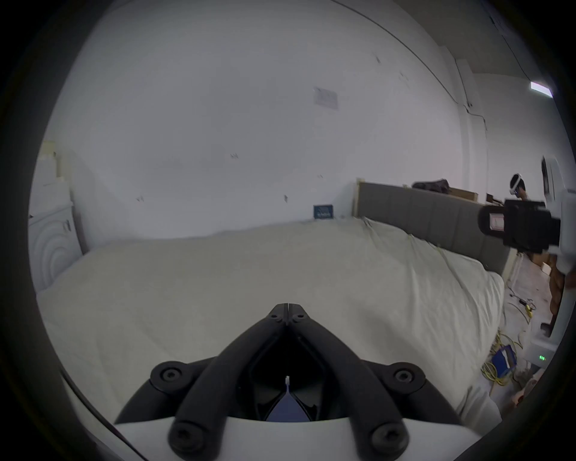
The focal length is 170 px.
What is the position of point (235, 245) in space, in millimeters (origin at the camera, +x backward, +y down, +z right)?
(-791, 67, -254)

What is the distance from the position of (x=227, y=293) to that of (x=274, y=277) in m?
0.160

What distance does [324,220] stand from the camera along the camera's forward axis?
3.977 ft

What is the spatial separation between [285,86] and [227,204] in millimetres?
921

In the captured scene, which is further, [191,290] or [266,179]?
[266,179]

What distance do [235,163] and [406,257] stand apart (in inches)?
41.81

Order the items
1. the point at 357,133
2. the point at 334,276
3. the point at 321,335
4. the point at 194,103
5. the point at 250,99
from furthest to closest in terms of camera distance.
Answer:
the point at 357,133
the point at 250,99
the point at 194,103
the point at 334,276
the point at 321,335

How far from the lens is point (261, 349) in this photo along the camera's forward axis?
0.063 metres

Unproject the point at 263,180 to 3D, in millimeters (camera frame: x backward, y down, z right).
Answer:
(-1066, -330, -160)

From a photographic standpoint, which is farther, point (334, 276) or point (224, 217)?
point (224, 217)

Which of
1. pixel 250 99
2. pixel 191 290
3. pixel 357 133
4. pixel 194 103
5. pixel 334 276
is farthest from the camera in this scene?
pixel 357 133

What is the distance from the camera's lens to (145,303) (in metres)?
0.352

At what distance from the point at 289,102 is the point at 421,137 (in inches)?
72.23

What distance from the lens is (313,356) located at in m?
0.061

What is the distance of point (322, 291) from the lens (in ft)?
1.564

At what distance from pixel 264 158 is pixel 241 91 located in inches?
19.31

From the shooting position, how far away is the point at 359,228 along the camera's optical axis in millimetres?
996

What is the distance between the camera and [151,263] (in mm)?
566

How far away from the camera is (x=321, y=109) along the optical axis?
1.046 m

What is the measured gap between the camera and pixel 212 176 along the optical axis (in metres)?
0.941

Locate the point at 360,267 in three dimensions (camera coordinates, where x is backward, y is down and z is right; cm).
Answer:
(-59.4, 13.9, 27.2)

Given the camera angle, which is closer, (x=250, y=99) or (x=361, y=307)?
(x=361, y=307)

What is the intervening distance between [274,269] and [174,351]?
0.415 meters
